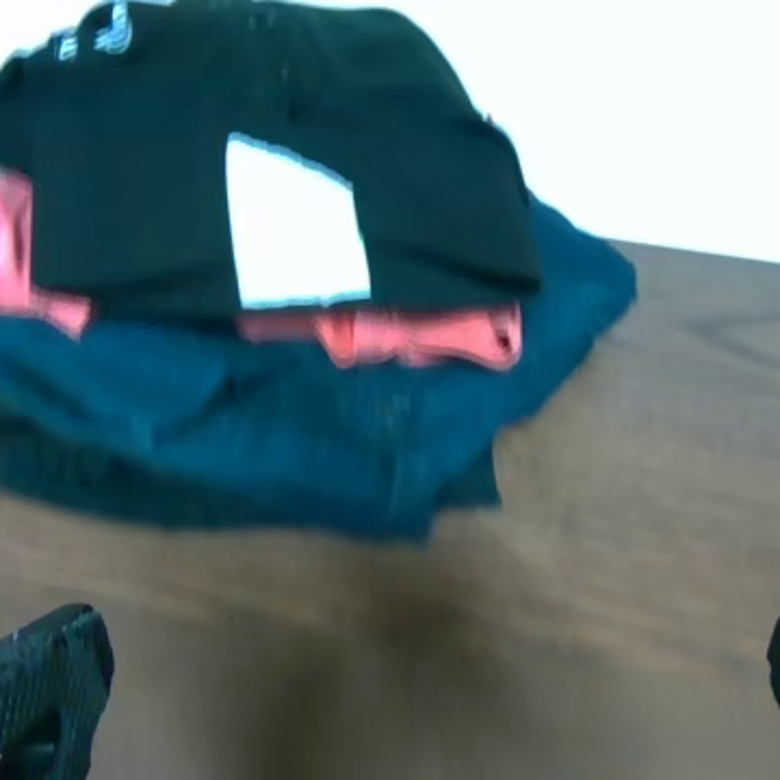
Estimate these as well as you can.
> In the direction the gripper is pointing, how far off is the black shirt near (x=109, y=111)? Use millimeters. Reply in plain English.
Close to 218 millimeters.
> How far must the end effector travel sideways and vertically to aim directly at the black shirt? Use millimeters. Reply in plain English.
Adjust 129 millimeters to the left and 51 millimeters up.
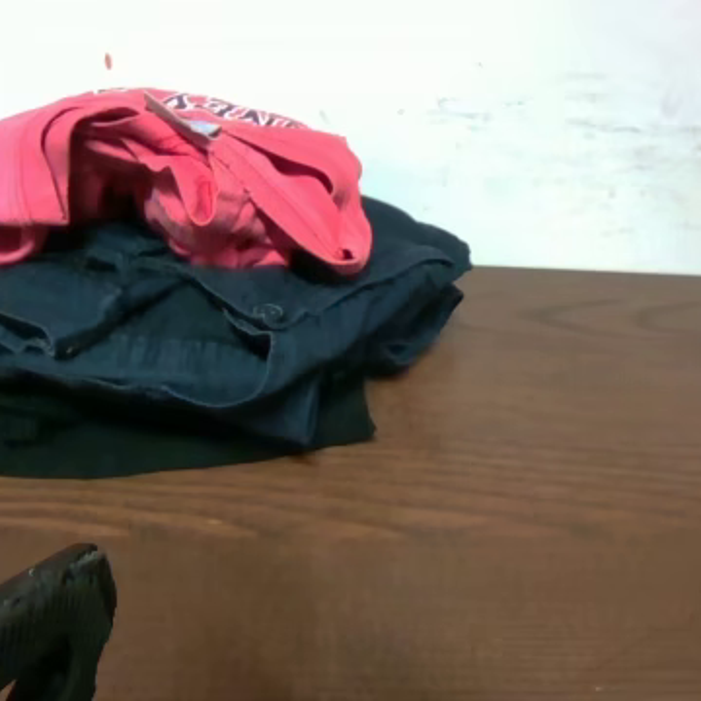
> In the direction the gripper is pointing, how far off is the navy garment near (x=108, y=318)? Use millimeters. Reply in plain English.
Close to 202 millimeters.
